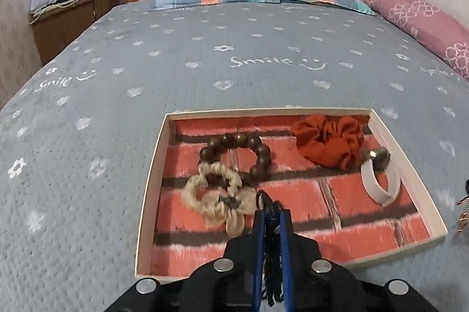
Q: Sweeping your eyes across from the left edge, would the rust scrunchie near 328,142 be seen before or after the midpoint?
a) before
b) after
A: b
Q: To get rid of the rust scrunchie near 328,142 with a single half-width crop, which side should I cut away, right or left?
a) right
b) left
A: a
